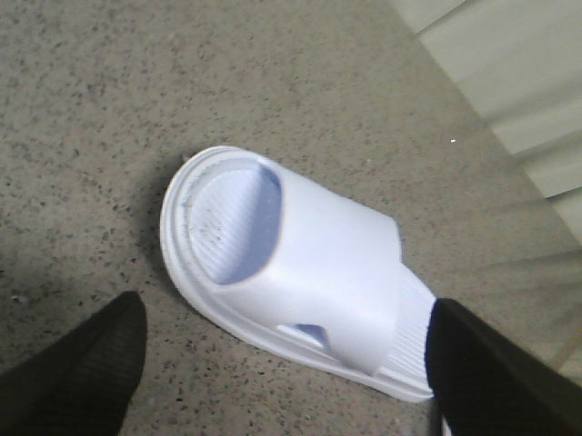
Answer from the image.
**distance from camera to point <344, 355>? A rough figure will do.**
Roughly 23 cm.

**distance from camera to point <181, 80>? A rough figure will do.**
Roughly 25 cm.

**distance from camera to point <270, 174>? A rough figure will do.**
Roughly 24 cm.

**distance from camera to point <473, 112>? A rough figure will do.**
Roughly 60 cm.

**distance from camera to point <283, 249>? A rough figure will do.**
Roughly 21 cm.

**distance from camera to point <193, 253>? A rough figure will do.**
Roughly 19 cm.

